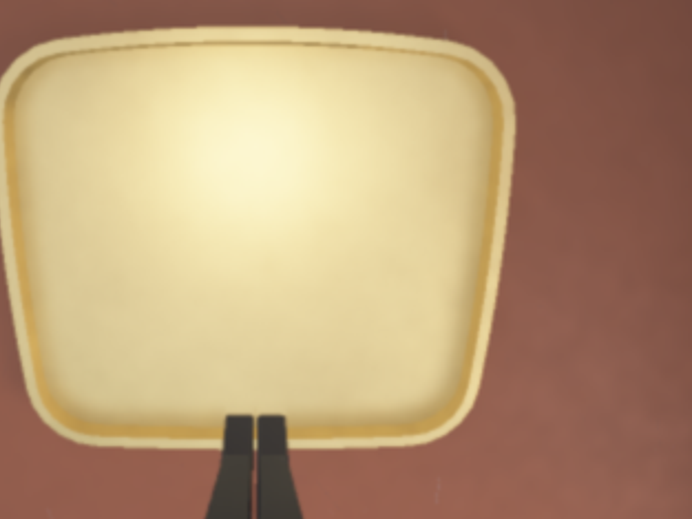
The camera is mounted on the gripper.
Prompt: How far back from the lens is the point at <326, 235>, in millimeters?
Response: 252 mm.

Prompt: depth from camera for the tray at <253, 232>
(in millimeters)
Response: It's about 245 mm away.

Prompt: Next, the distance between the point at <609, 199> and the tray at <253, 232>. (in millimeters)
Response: Just about 201 mm.

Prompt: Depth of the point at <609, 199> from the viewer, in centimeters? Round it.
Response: About 28 cm from the camera.

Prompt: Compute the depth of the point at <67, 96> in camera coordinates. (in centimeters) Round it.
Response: It's about 21 cm away.

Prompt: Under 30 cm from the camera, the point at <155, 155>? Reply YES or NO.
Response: YES

